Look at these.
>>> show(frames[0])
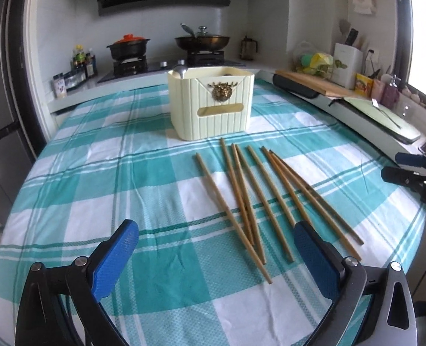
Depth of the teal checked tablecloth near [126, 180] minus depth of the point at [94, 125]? -16.0 centimeters
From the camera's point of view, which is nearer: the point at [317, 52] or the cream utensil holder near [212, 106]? the cream utensil holder near [212, 106]
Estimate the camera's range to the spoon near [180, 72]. 36.6 centimeters
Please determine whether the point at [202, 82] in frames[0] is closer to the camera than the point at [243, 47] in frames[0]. yes
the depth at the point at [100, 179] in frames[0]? 26.9 centimeters
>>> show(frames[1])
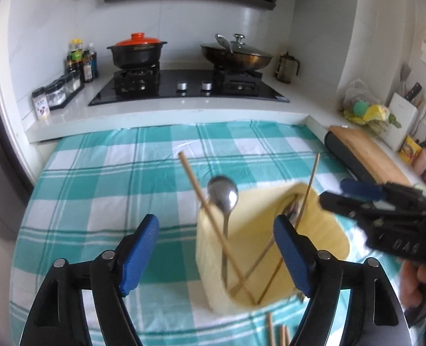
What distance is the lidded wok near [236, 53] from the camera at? 56.2 centimeters
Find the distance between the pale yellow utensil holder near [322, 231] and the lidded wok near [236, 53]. 61.9 centimeters
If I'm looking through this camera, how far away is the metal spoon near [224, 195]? 20.3 centimeters
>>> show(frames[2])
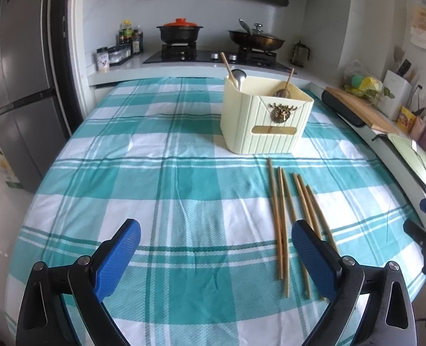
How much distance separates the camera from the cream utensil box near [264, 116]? 30.1 centimeters
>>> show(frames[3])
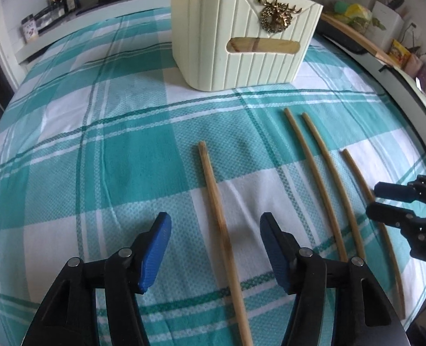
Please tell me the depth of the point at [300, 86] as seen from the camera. 21.7 centimeters
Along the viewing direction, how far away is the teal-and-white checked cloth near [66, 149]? 14.4 centimeters
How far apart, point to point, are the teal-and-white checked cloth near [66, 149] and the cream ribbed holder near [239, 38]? 20.3 centimeters
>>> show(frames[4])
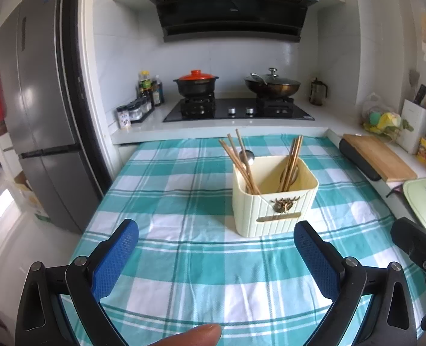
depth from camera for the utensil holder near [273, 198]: 30.9 centimeters
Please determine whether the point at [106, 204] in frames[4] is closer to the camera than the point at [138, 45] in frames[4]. yes
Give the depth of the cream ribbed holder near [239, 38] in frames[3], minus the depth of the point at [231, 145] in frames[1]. -34.8 centimeters
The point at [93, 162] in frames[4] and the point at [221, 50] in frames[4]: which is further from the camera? the point at [221, 50] in frames[4]
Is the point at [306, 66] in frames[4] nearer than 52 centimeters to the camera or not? no
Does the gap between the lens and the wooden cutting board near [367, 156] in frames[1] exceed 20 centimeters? yes
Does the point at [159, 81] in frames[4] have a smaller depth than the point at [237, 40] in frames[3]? no
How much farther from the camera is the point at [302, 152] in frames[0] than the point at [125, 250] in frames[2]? 24.5 centimeters
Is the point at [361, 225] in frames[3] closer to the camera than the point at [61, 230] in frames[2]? yes
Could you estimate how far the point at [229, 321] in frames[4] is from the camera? 23.0 centimeters
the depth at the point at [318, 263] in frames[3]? 6.7 centimeters
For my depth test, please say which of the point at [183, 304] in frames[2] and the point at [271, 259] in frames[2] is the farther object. the point at [271, 259] in frames[2]
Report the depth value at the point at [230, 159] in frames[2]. 34.4 centimeters
